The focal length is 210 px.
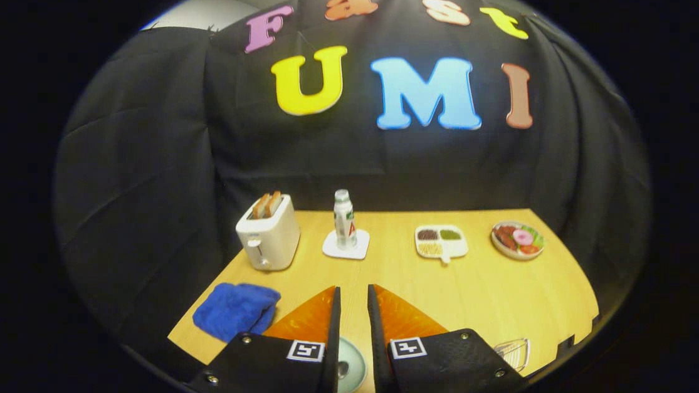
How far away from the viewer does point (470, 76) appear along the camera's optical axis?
0.522 m

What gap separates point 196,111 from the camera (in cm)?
69.6

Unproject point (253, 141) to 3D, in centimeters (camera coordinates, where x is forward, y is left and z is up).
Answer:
(77.7, 40.5, 26.8)

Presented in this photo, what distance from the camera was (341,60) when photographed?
1.914ft

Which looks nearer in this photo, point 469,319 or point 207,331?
point 207,331

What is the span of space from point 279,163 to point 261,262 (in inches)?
18.80

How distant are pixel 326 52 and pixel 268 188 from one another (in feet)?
2.275

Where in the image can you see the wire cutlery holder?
(513, 353)

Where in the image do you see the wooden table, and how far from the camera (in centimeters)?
(486, 285), 39.6 centimeters

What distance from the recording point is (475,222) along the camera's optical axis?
70.2cm

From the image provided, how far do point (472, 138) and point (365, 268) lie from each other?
25.05 inches

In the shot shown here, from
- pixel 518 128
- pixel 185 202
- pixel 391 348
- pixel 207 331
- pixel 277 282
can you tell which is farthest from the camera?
pixel 185 202

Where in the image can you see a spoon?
[343,368]

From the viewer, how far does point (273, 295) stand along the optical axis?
0.401m

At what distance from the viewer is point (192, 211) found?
0.760 meters

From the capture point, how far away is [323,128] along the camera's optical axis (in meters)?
0.715

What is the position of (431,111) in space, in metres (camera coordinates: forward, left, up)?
(0.620, -0.283, 0.342)

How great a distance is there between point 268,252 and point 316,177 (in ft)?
1.360

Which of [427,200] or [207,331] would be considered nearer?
[207,331]

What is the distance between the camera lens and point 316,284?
1.551ft
